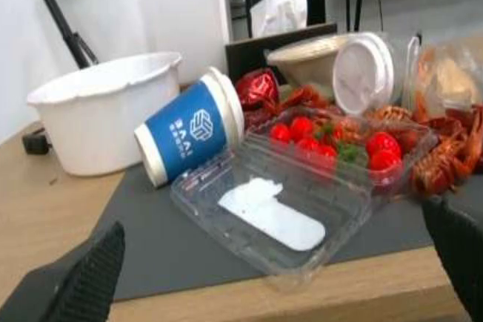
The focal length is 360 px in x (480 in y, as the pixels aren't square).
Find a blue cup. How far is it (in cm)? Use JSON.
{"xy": [192, 128], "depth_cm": 40.4}
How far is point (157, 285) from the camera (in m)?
0.273
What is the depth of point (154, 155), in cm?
39.6
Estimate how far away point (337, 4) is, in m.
2.607
